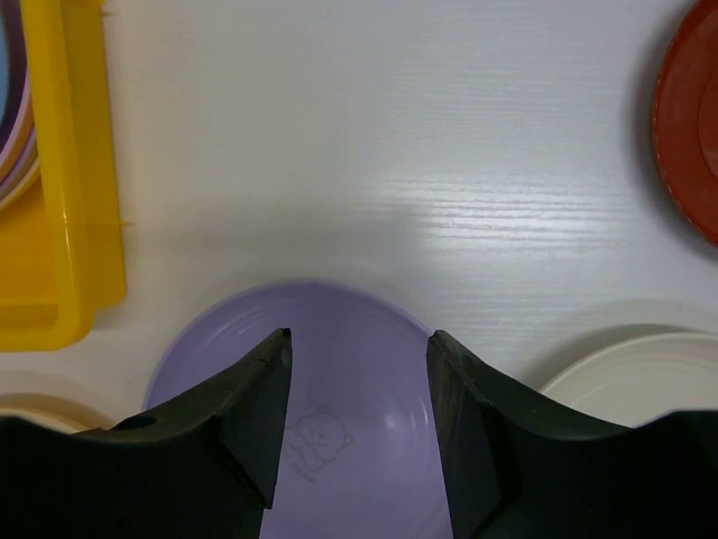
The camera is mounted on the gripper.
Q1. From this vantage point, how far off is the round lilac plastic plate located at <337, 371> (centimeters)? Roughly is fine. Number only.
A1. 26

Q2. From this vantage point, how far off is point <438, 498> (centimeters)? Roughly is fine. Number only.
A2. 26

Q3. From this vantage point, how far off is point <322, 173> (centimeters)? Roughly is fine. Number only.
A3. 25

